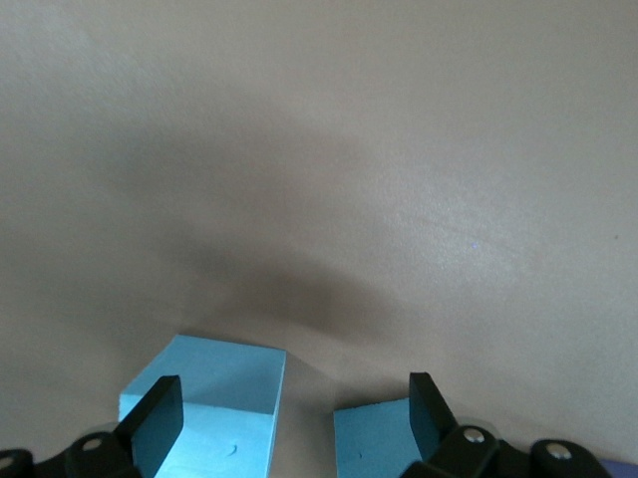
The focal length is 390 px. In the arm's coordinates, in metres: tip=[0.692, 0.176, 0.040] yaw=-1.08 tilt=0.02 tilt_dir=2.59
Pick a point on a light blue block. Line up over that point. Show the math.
Light blue block: pixel (231, 380)
Going straight down, the gripper lands at: (302, 342)
Offset right in the picture ≈ -0.029 m
Offset up in the picture ≈ -0.003 m
Picture right, in the arm's axes = (cos(yaw), sin(yaw)) = (cos(-1.08), sin(-1.08)) = (0.471, -0.882)
Picture up, in the arm's axes = (-sin(yaw), cos(yaw)) = (0.882, 0.471)
Move = offset right × picture right + offset up × picture up = -0.029 × (0.471, -0.882) + (-0.003) × (0.882, 0.471) = (-0.016, 0.024) m
Goal = tip + move = (0.692, 0.176) + (-0.016, 0.024) = (0.676, 0.200) m
Distance to move = √((-0.016)² + 0.024²) = 0.029 m
Lined up already (within 0.02 m)? 0.029 ≥ 0.02, so no
